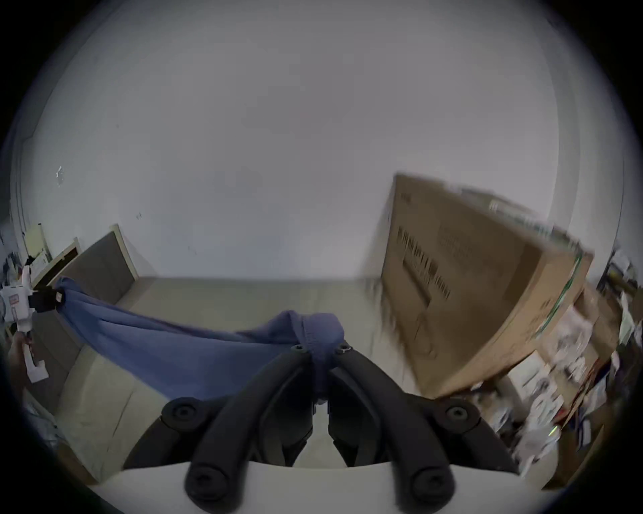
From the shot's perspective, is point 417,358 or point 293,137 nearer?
point 417,358

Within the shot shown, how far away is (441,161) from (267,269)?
89.0cm

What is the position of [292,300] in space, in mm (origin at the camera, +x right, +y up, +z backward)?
(-118, -177, -756)

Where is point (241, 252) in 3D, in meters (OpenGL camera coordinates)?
(-0.360, 0.020, -0.811)

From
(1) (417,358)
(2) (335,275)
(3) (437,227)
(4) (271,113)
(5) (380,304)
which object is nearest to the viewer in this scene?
(3) (437,227)

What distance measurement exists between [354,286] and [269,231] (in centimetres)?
43.7

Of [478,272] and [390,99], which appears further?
[390,99]

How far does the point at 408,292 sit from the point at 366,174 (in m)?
0.446

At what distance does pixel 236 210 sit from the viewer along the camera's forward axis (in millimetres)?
712

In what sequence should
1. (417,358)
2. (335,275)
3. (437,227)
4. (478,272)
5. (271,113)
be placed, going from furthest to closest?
(335,275), (271,113), (417,358), (437,227), (478,272)

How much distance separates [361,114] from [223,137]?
20.03 inches

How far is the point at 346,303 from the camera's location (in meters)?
0.740

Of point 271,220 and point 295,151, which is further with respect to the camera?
point 271,220

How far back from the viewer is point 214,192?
666 mm

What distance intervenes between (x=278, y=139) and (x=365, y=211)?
42.8 centimetres

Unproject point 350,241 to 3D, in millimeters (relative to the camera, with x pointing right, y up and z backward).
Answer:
(120, 67, -794)

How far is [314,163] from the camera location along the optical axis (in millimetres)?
629

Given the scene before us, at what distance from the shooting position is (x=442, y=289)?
1.283 feet

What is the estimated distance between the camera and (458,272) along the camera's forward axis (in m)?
0.334

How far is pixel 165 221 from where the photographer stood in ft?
2.349

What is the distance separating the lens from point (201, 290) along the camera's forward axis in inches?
31.09

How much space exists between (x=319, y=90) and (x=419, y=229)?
572mm

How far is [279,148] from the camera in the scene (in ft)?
1.954
